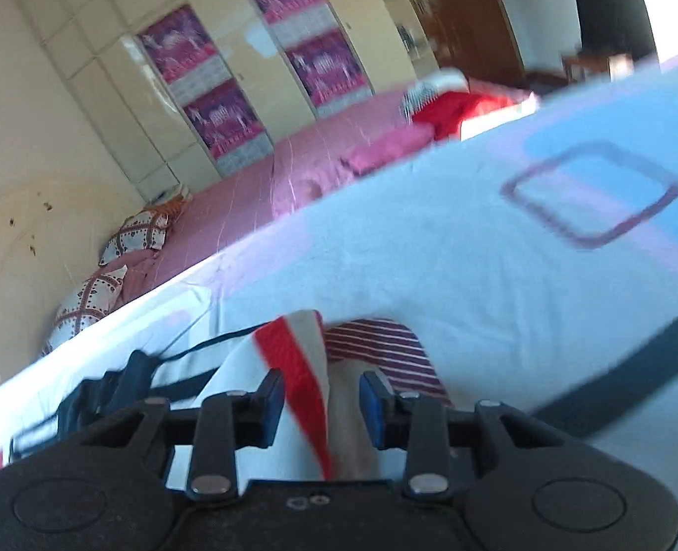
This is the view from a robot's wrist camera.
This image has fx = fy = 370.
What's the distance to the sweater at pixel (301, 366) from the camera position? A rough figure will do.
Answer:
17 cm.
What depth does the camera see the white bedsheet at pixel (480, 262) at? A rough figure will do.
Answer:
20 cm.
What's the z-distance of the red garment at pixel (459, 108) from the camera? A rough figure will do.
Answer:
101 cm.
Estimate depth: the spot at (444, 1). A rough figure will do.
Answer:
233 cm.
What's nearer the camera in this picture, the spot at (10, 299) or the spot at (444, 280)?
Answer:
The spot at (444, 280).
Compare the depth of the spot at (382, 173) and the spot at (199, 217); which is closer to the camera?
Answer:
The spot at (382, 173).
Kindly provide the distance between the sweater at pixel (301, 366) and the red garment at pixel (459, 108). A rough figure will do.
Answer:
107 cm.
